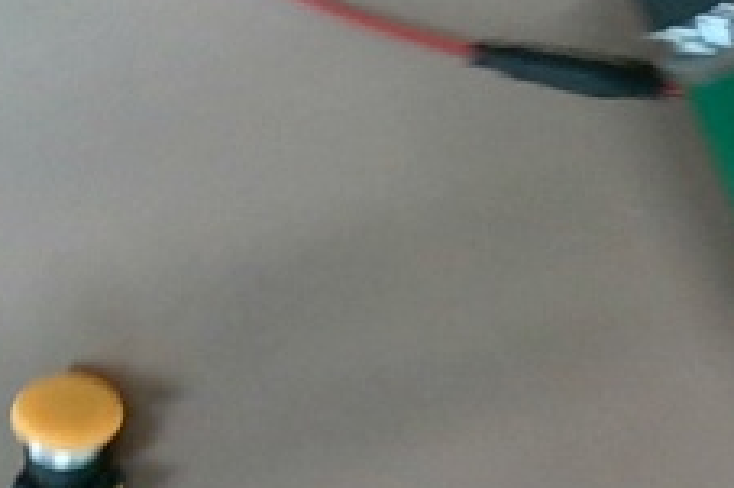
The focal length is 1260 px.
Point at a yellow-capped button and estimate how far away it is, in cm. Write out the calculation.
Location: (63, 415)
Endpoints: (11, 413), (124, 413)
Size in the image = 124 - 11 = 113 px
Real size ≈ 4.0 cm
Distance from the camera = focal length × real size / size in the image = 1260 × 4.0 / 113 = 44.6 cm
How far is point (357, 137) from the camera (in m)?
0.409
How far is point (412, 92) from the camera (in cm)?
39.9
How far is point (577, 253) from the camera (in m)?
0.411
